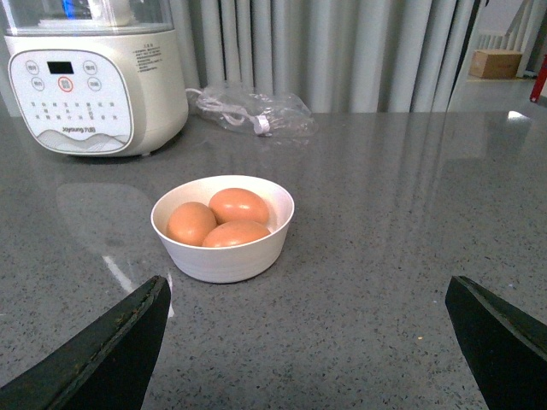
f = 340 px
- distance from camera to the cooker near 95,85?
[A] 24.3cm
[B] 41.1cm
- [B]
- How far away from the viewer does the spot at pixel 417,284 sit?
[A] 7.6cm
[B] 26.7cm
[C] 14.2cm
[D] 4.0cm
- [B]
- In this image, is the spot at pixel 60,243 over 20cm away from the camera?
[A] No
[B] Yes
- [B]
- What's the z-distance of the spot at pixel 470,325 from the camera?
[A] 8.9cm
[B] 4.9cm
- [A]
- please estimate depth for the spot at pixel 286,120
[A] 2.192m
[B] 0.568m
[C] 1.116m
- [B]
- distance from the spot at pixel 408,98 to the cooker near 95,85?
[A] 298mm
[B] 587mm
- [B]
